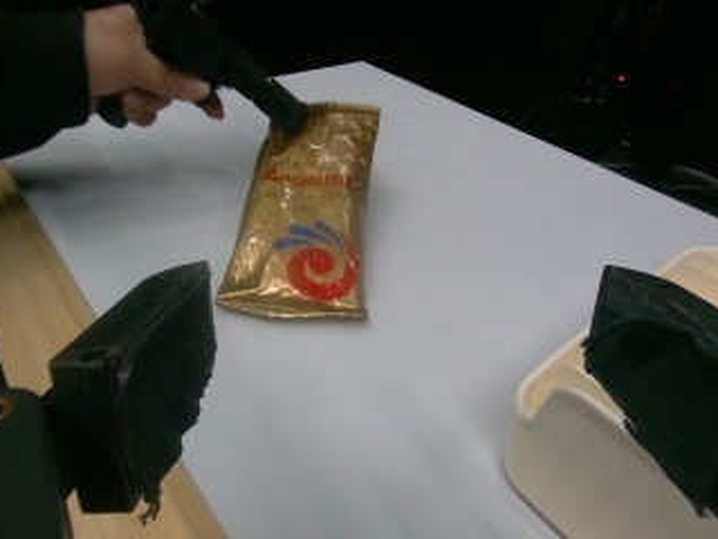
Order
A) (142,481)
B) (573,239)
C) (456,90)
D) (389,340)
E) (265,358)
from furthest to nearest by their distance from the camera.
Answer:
(456,90) → (573,239) → (389,340) → (265,358) → (142,481)

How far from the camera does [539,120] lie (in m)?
1.640

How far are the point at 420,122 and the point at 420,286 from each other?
29.7 centimetres

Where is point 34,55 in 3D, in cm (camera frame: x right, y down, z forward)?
(-20.5, -13.6, 30.3)

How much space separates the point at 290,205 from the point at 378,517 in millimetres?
210

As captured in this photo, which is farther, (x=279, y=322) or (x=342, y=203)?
(x=342, y=203)

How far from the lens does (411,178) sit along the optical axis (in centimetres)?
46.9

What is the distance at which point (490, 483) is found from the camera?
237 millimetres

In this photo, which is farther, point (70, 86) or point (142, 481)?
point (70, 86)

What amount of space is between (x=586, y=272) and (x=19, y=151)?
434 mm

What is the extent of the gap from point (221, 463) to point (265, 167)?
21.6 cm

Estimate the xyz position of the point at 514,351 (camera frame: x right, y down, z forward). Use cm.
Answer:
(9.8, 5.1, 30.7)

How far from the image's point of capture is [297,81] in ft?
2.118

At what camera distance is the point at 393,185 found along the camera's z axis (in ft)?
1.495

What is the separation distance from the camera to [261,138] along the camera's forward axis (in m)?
0.508

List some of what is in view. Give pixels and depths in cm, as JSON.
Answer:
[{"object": "tray", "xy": [595, 427], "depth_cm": 17.2}, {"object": "packet", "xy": [310, 230], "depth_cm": 33.8}]

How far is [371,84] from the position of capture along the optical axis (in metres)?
0.666

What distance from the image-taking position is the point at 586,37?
143.1 cm
